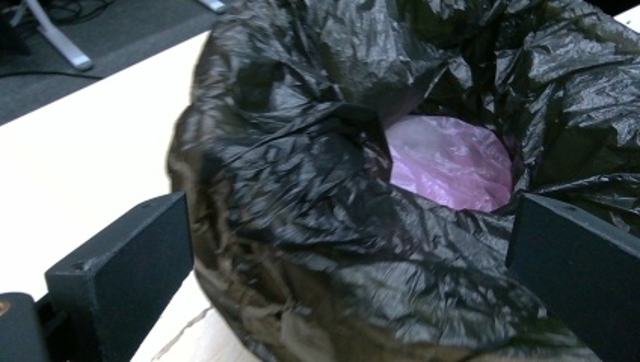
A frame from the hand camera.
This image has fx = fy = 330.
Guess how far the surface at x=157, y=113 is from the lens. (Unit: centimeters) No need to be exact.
Around 40 centimeters.
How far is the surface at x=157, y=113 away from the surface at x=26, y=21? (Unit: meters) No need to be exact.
Looks like 1.83 meters.
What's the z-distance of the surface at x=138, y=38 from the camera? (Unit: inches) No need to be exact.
It's about 63 inches away.
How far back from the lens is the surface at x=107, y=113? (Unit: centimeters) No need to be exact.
That's 40 centimeters.
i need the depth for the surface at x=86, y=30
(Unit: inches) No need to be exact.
It's roughly 64 inches from the lens.
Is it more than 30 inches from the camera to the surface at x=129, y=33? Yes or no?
Yes.
